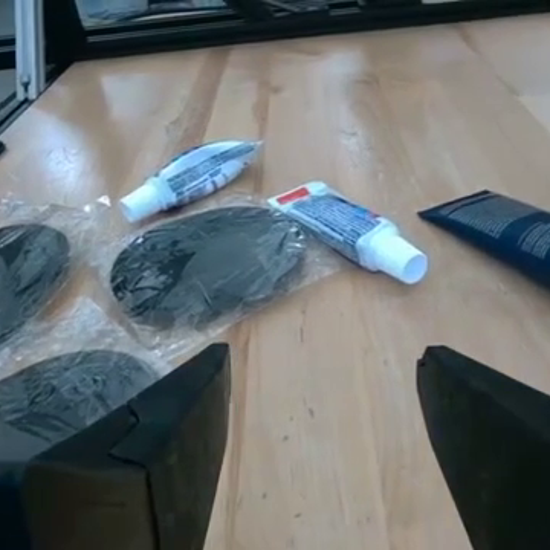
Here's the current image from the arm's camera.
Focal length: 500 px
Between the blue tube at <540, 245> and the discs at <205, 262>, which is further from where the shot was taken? The discs is further away.
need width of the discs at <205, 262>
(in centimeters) 9.8 cm wide.
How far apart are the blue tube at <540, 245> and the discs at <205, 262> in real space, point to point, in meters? Estimated: 0.150 m.
